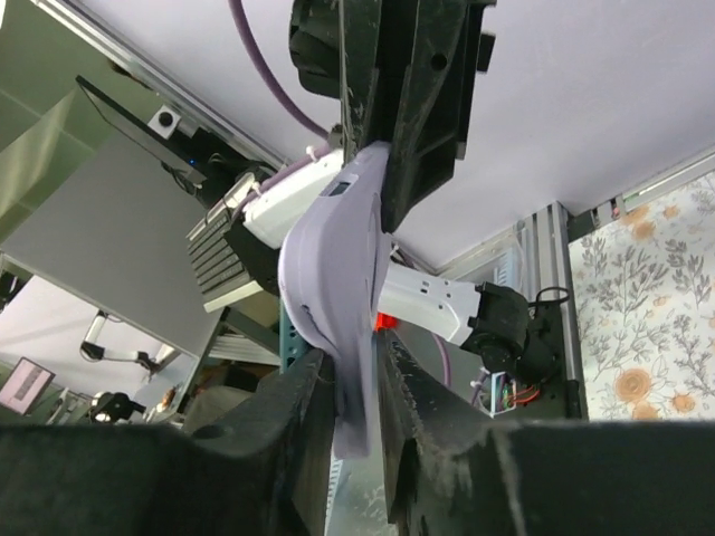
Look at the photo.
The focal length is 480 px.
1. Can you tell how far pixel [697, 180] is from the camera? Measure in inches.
About 24.0 inches
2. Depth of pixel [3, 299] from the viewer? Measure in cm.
About 268.1 centimetres
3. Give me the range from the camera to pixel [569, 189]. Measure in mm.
About 788 millimetres
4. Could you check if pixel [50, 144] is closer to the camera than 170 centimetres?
No
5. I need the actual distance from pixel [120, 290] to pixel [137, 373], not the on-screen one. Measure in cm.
About 102.5 centimetres
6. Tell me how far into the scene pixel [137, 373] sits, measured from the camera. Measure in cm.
About 292.5 centimetres
